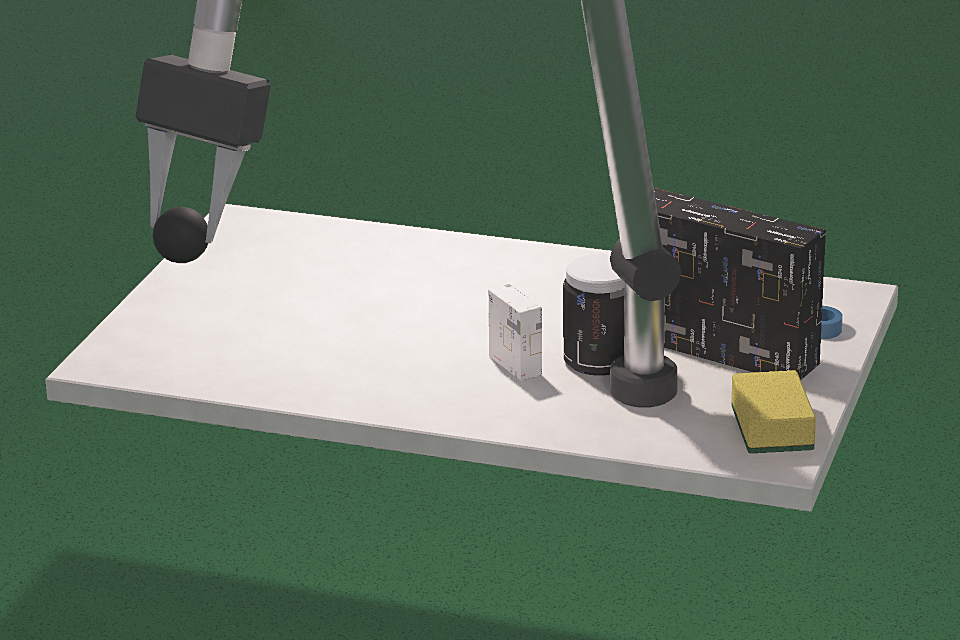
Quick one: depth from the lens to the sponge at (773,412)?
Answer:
290 cm
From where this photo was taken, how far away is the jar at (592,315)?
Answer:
303 cm
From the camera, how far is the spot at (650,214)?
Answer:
291 cm
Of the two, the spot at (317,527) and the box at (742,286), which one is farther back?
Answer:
the spot at (317,527)
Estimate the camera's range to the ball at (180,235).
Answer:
271 cm
